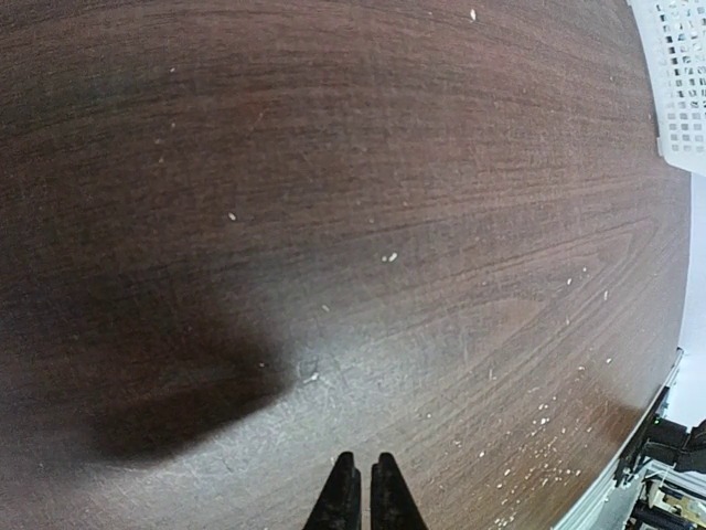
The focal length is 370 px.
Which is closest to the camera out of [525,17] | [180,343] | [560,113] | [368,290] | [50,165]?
[50,165]

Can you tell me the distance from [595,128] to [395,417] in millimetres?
212

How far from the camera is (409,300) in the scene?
132mm

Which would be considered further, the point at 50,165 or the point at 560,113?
the point at 560,113

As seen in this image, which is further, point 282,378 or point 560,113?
point 560,113

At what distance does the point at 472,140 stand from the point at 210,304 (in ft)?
0.372

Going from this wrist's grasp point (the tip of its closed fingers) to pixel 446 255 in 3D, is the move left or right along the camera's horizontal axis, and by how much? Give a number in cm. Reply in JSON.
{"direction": "right", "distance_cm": 3.1}

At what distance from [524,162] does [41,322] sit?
0.192 meters

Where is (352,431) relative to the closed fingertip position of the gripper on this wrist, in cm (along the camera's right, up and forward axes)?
(-0.5, -0.4, 3.5)

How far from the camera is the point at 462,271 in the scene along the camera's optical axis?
0.473 ft

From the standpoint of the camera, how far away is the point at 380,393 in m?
0.132

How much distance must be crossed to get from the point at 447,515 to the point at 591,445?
20.6 cm

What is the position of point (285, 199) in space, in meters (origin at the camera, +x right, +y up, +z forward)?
(-0.022, 0.022, 0.103)

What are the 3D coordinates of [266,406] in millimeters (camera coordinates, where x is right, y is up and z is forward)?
(-30, -41, 109)

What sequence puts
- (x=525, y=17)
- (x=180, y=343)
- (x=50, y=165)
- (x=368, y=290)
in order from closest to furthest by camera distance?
(x=50, y=165) → (x=180, y=343) → (x=368, y=290) → (x=525, y=17)

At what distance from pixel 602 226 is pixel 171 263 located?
24.7cm

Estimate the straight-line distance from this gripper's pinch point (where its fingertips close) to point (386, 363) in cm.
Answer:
4.4

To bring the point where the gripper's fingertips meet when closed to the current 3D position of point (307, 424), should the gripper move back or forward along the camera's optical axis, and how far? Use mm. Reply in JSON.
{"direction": "forward", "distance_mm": 24}

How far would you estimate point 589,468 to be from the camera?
0.299 meters

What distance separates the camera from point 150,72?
3.01 inches

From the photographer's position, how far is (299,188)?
0.104m

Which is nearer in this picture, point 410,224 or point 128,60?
point 128,60

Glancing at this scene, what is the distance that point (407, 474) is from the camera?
0.484 feet

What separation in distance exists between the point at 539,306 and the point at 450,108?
11.1 centimetres

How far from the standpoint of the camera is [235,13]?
84mm

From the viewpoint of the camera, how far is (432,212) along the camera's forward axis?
0.131 m

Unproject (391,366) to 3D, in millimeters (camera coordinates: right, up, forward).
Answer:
(10, -33, 132)
